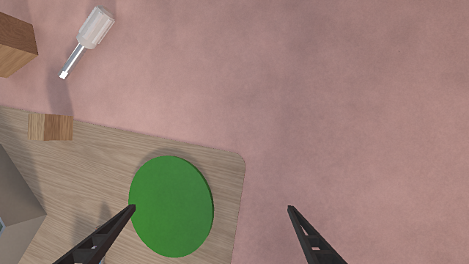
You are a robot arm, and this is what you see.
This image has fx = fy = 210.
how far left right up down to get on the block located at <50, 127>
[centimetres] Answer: left 18.8 / up 3.2
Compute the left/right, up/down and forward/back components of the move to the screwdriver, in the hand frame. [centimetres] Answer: left 14.1 / up 12.8 / forward 12.4
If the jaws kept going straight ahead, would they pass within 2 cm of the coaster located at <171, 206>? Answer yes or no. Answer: no
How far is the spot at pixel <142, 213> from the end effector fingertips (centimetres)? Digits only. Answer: 11.0
